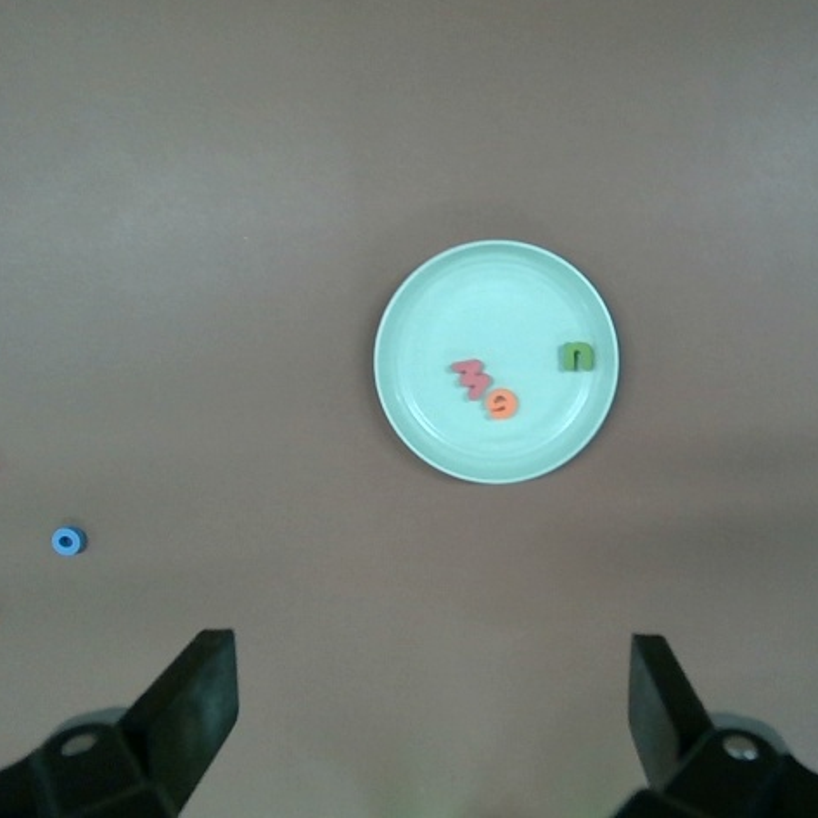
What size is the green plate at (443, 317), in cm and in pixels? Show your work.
Real size: about 19.8 cm
Edge pixels: (374, 362), (618, 362)
Size in the image = 618 - 374 = 244 px
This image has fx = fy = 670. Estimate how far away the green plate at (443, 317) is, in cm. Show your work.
Distance from the camera = focal length * real size / size in the image = 670 * 19.8 / 244 = 54.4 cm
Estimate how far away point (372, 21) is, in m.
0.525
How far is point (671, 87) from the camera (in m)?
0.534
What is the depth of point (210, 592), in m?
0.599
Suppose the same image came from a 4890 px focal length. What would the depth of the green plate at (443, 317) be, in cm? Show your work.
Distance from the camera = focal length * real size / size in the image = 4890 * 19.8 / 244 = 396.8 cm
